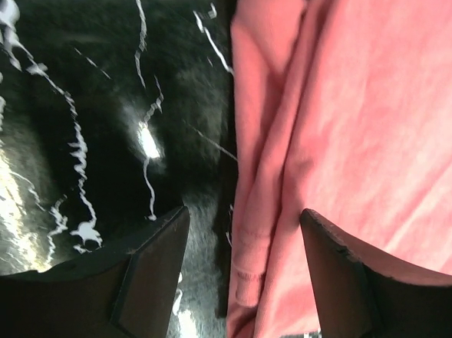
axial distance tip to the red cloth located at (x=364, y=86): 1.7 in.
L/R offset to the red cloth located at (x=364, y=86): 2.3 in right.
